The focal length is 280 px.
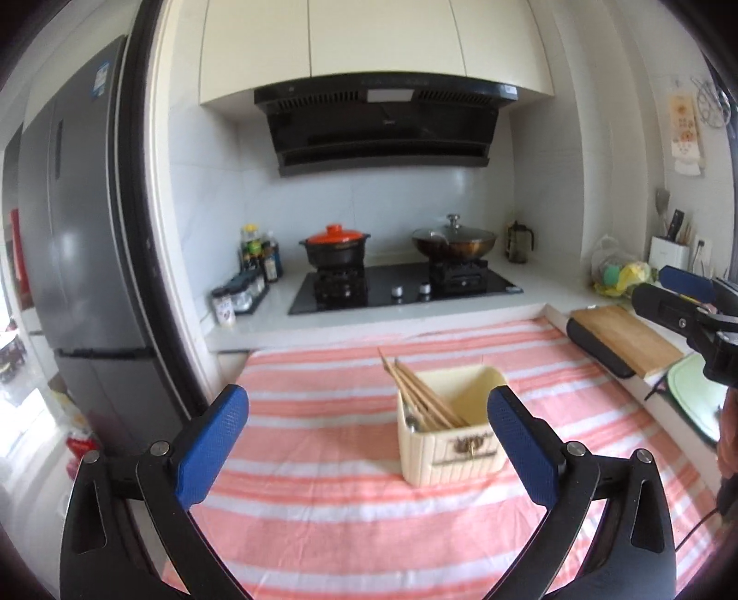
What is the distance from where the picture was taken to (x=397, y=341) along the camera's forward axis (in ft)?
2.431

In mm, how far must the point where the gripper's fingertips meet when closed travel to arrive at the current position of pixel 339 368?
539

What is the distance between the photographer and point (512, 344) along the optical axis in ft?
2.201

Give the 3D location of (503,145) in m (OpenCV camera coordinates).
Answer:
(0.656, -0.762, 1.091)

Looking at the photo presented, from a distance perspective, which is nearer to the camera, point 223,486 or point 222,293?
point 223,486

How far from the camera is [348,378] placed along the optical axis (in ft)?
2.018

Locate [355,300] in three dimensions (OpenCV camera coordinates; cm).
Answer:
(-3.5, -1.4, 88.4)

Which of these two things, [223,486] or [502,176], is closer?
[223,486]

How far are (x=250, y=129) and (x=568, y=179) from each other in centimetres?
131.8

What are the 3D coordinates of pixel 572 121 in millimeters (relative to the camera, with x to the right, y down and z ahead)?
(727, -650, 644)

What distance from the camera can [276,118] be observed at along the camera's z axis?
2.723 feet

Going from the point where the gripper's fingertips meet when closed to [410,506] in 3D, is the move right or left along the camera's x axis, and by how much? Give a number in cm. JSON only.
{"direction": "right", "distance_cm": 6.2}

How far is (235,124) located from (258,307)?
80.9cm

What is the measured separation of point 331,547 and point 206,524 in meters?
0.192

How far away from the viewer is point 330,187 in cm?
114.5

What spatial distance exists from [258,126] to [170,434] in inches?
51.91

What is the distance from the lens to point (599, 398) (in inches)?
16.77

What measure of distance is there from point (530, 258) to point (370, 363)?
0.951 m

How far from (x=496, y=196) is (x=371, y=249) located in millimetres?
661

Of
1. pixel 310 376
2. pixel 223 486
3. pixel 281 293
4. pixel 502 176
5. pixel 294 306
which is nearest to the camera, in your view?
pixel 223 486

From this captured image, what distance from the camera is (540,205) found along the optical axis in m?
0.989

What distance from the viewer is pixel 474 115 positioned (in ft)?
2.869

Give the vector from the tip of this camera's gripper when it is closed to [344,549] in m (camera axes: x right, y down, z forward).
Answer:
(-0.028, 0.278, 0.133)

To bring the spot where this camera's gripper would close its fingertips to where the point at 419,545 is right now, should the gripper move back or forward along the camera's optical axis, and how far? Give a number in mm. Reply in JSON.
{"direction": "forward", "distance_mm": 131}

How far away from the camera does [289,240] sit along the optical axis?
1216 mm

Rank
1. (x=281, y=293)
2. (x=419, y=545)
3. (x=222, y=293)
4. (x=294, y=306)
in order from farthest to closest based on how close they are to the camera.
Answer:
(x=281, y=293)
(x=294, y=306)
(x=222, y=293)
(x=419, y=545)

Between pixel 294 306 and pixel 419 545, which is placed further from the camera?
pixel 294 306
